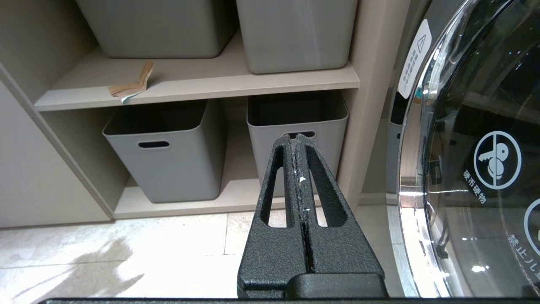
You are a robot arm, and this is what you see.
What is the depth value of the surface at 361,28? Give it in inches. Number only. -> 21.4
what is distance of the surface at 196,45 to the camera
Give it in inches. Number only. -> 27.0
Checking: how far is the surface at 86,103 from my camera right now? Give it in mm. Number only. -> 591
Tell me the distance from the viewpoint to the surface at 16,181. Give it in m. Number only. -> 0.717
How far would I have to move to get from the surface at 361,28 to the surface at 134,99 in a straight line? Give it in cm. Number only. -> 50.0
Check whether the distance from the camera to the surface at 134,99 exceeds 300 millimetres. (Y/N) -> Y.
